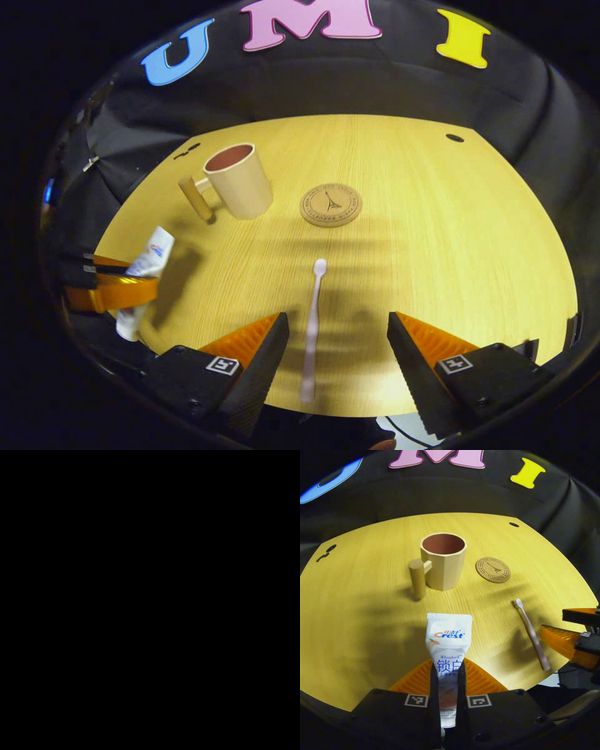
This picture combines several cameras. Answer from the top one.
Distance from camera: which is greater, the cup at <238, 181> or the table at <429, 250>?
the cup

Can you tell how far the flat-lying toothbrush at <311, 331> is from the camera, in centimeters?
17.7 cm

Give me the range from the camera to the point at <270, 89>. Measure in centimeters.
49.9 cm

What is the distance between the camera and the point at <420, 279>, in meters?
0.187 m

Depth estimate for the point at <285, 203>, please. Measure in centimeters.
32.0 cm

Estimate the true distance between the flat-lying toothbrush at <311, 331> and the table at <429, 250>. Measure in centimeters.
17.7 cm

